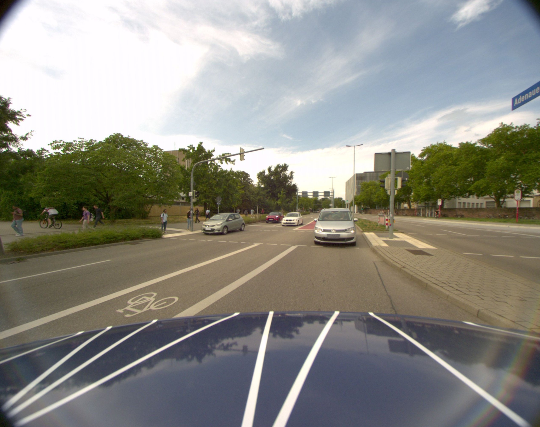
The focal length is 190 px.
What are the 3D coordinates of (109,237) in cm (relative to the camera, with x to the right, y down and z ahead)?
(-776, 118, 943)

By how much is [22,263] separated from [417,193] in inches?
2291

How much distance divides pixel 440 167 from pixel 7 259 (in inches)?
2410

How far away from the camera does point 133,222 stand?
19701 millimetres

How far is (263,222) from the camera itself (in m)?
26.3

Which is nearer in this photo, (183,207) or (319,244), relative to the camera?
(319,244)

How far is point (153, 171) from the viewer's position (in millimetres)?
15856

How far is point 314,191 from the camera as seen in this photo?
194 ft

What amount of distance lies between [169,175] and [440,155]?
181 feet

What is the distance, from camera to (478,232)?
1292 cm

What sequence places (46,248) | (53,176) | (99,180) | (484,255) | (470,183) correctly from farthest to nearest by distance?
(470,183)
(99,180)
(53,176)
(46,248)
(484,255)

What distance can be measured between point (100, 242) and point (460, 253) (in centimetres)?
1500

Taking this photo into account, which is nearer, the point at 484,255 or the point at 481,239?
the point at 484,255

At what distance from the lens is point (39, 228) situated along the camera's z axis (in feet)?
47.0

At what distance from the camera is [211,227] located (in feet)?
42.3

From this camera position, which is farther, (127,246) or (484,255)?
(127,246)

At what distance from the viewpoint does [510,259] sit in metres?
6.17

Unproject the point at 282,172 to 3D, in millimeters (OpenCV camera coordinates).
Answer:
(4608, -15330, 73085)

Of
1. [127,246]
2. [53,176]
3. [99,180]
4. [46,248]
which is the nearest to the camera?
[46,248]

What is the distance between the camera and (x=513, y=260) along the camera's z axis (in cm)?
605

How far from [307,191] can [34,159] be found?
185 feet

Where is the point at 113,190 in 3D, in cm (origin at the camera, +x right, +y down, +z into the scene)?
(-1382, -207, 1728)

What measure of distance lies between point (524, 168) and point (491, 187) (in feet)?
14.3
